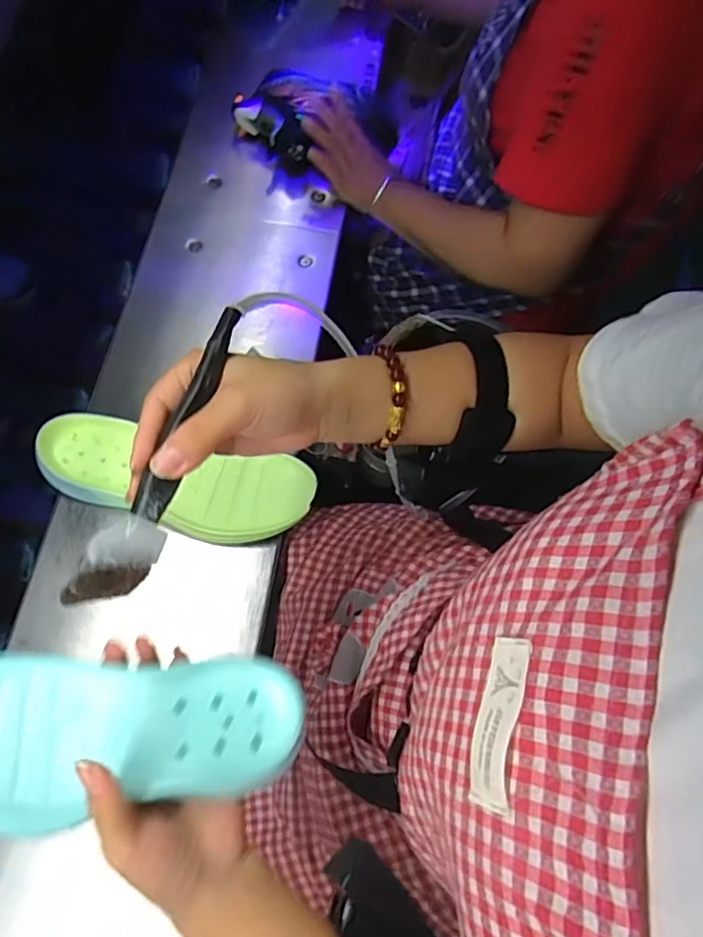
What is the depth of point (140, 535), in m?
0.297
